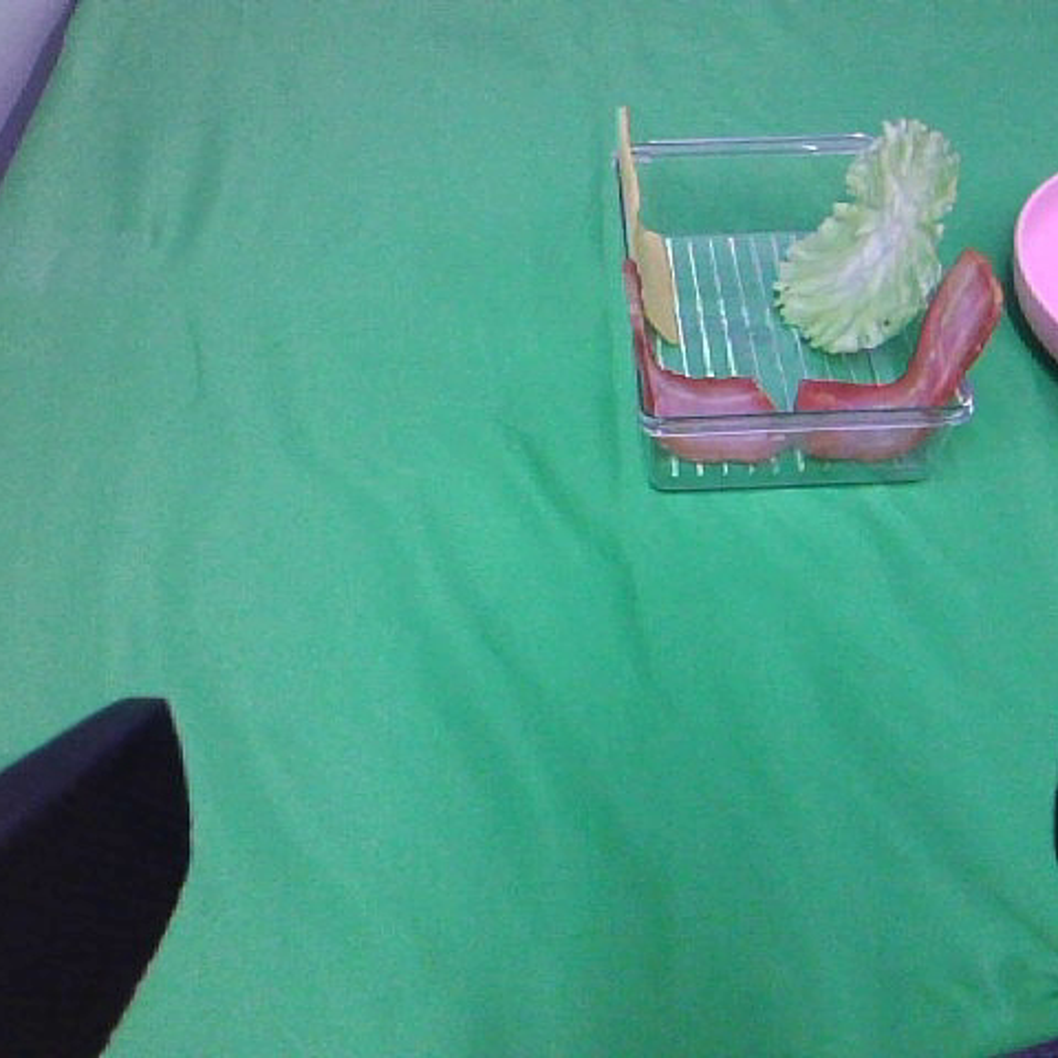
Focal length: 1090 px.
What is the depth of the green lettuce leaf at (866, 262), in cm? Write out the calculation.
True size ≈ 10.3 cm
Edge pixels: (811, 339), (951, 147)
Size in pixels = √((951 − 811)² + (339 − 147)²) = 238 px
Distance from the camera = focal length × true size / size in pixels = 1090 × 10.3 / 238 = 47.2 cm
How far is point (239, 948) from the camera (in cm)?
34.1
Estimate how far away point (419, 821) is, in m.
0.368
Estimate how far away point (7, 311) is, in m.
0.526
